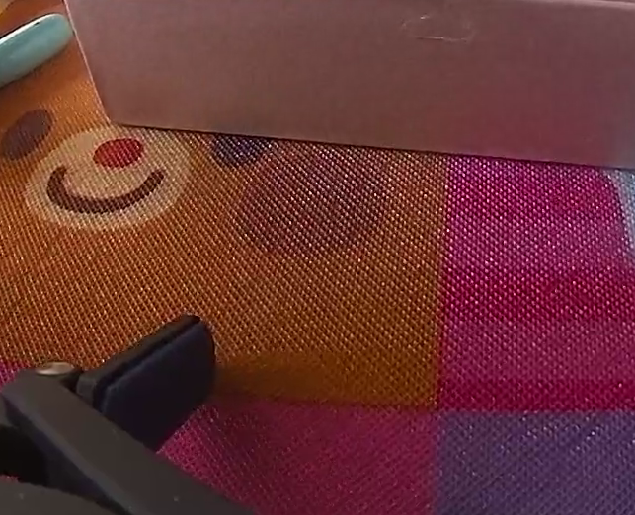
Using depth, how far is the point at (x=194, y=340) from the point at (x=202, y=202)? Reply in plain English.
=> approx 8 centimeters
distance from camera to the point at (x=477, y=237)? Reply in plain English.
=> It's about 18 centimeters away.
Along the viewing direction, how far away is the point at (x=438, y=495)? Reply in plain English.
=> 14 centimeters from the camera.
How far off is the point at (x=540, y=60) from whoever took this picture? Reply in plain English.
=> 16 centimeters or so.
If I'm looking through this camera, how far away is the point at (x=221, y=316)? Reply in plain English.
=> Roughly 17 centimeters.
